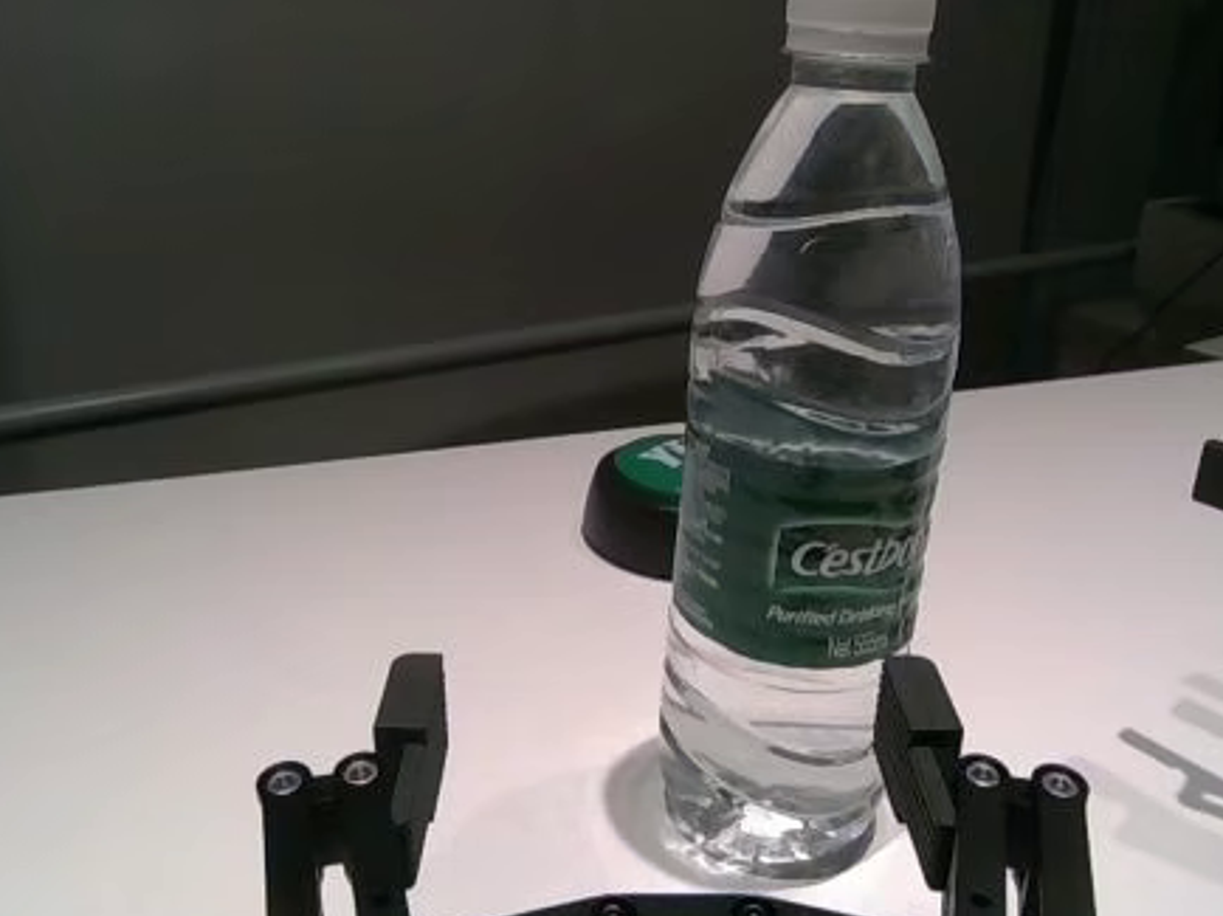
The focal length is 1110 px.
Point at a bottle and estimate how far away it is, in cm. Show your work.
Location: (824, 339)
Edge pixels: (689, 406), (941, 434)
Size in the image = √((941 − 689)² + (434 − 406)²) = 254 px
Real size ≈ 6.2 cm
Depth = focal length × real size / size in the image = 1110 × 6.2 / 254 = 27.1 cm
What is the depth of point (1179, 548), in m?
0.49
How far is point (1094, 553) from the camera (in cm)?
48.6
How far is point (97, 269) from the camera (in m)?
0.88
